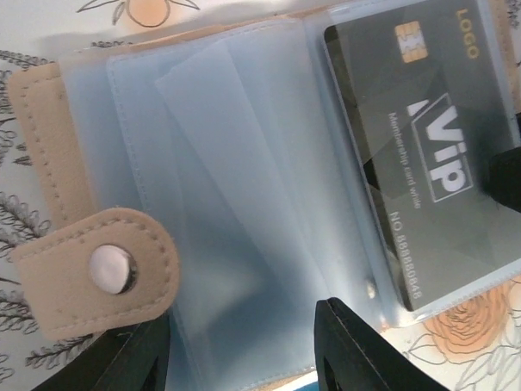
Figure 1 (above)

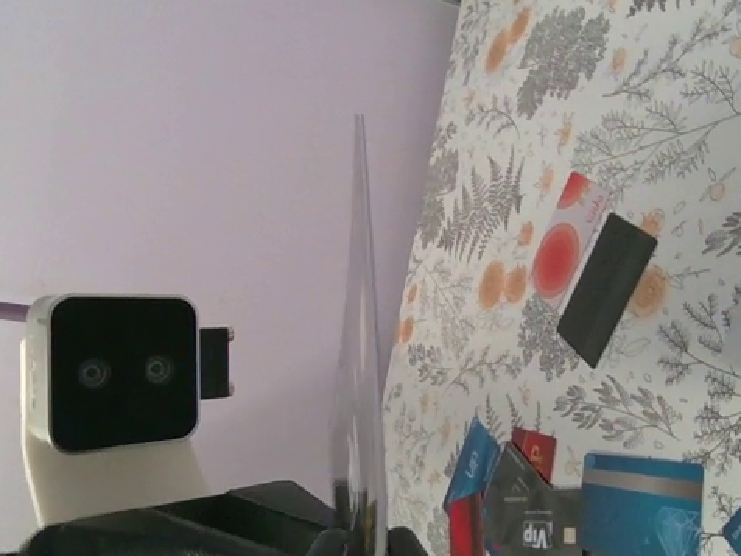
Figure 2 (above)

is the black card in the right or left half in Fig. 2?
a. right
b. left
a. right
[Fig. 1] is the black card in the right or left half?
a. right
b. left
a. right
